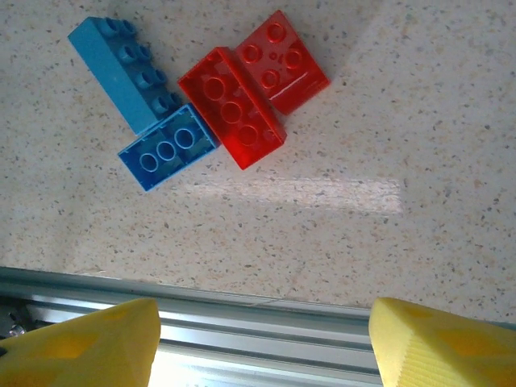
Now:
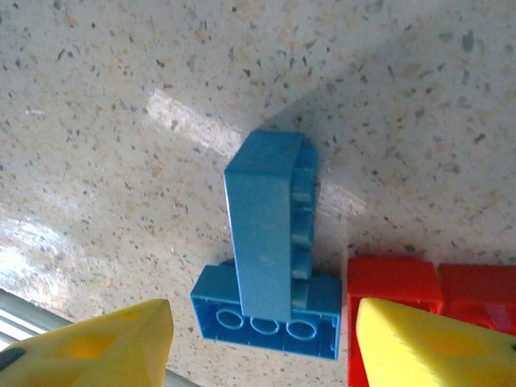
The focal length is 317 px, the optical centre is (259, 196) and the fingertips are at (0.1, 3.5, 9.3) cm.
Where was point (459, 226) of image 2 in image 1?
[227, 16]
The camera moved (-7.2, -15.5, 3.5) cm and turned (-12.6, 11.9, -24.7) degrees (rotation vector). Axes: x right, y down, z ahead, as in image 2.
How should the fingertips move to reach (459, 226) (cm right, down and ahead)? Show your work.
In image 1: (227, 16)
Lens distortion: small
Corrected for the turn = (227, 16) rotated by (12.6, -11.9, 24.7) degrees = (261, -106)
Shift in y = -106 - 226 = -332 px
Pixels from centre = -106 - 196 = -302 px
Depth = (focal length * move down - pixels from centre * move ahead) / shift = (317 * (-15.5) - (-302) * 3.5) / (-332) = (-4913.5 - (-1057)) / (-332) = -3856.5 / (-332) = 11.6 cm
Right of the camera = (x - centre x) * depth / focal length = (459 - 259) * 11.6 / 317 = 7.3 cm
Down from the camera = (y - centre y) * depth / focal length = (226 - 196) * 11.6 / 317 = 1.1 cm
Offset = (right, down, depth) - fingertips = (7.3, 1.1, 11.6) - (0.1, 3.5, 9.3) = (7.2, -2.4, 2.3) cm
Between the fingers? no
